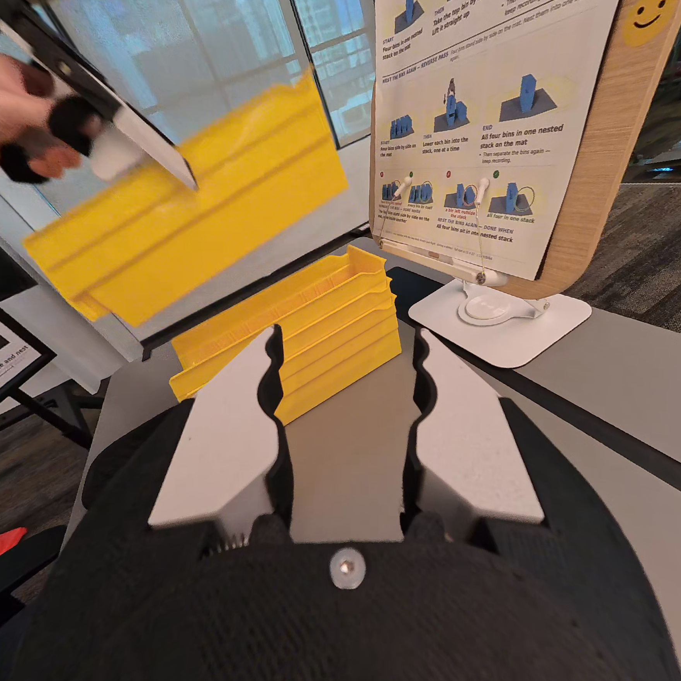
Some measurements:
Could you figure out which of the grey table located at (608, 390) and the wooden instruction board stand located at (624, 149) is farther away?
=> The grey table is further.
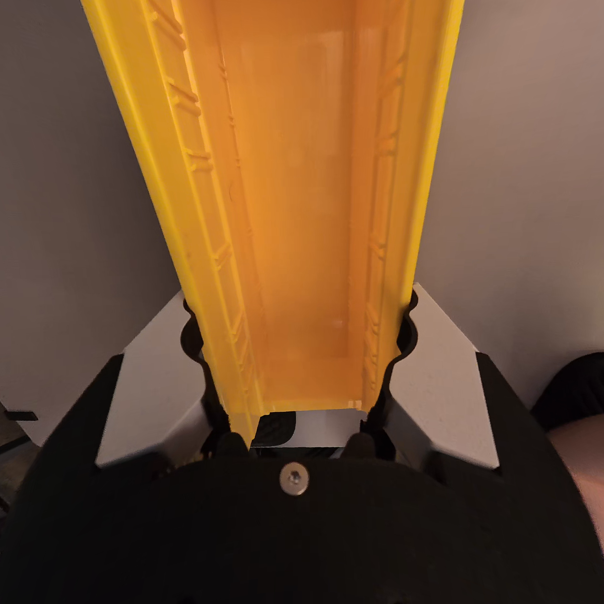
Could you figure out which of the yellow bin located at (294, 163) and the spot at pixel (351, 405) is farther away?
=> The spot at pixel (351, 405) is further.
